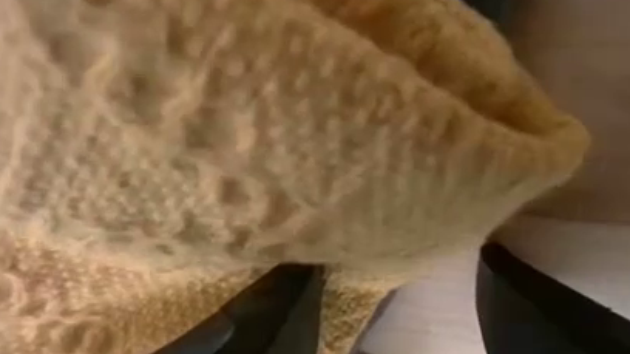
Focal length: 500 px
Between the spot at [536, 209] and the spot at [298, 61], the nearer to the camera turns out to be the spot at [298, 61].
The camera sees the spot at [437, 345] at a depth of 12.2 cm.
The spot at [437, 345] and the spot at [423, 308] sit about 1.0 cm from each other.
